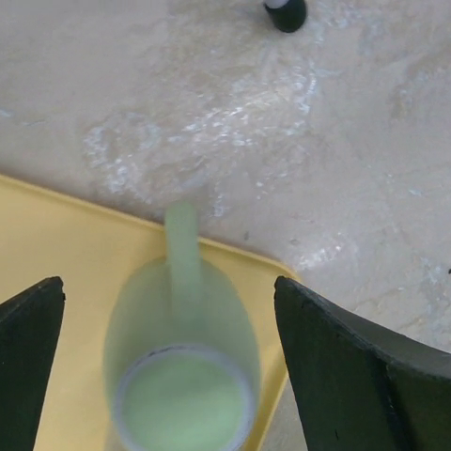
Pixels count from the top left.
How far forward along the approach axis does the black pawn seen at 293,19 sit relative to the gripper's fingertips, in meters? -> 0.156 m
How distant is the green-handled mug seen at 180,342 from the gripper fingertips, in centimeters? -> 1.9 cm
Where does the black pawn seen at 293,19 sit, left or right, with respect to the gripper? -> Right
